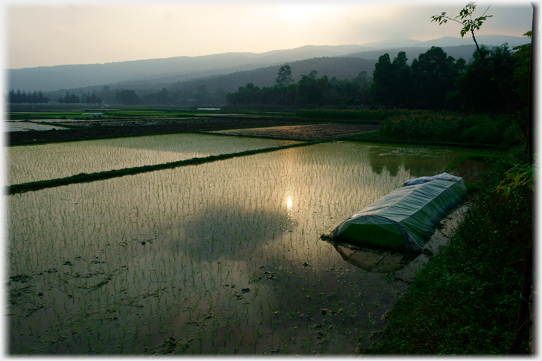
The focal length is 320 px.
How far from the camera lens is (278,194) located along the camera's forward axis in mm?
9531

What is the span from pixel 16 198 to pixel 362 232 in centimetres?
921

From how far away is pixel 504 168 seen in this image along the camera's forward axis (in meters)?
9.35

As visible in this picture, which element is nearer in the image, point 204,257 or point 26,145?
point 204,257

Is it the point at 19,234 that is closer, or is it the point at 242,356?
the point at 242,356

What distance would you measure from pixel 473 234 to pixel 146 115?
46423 mm

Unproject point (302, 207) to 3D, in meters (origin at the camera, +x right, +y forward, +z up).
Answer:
(0.82, 8.35, -0.71)

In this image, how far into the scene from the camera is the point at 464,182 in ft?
34.6

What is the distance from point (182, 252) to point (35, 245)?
2857 mm

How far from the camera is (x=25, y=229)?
22.4ft

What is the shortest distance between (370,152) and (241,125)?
642 inches

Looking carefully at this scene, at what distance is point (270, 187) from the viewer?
1019 centimetres

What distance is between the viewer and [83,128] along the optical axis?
25.2m

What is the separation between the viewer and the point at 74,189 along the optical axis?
32.1ft

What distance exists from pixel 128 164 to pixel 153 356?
36.4 feet

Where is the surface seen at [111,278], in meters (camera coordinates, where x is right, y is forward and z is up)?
(-2.45, 4.98, -1.51)

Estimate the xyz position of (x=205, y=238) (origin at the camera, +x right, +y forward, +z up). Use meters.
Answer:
(-1.32, 6.57, -1.17)

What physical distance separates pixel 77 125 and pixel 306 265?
28706mm

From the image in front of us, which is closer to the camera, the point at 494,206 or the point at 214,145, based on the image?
the point at 494,206

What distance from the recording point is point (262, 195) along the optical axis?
938 centimetres

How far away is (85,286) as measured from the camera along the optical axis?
477 cm

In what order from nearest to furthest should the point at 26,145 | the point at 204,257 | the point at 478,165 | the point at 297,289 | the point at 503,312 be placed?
the point at 503,312
the point at 297,289
the point at 204,257
the point at 478,165
the point at 26,145

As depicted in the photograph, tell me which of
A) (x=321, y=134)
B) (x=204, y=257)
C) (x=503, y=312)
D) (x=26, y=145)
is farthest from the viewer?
(x=321, y=134)
